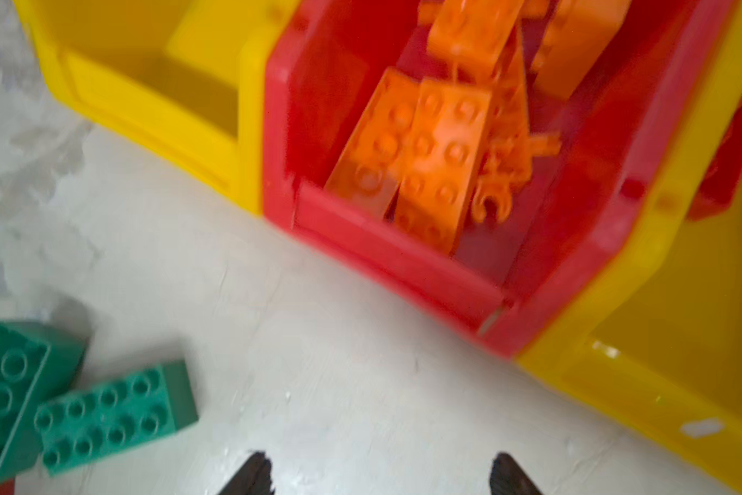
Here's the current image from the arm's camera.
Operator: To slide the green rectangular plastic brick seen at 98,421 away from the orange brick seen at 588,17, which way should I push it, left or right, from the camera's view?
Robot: Left
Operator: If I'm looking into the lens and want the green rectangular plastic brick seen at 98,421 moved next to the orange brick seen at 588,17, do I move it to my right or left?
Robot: Left
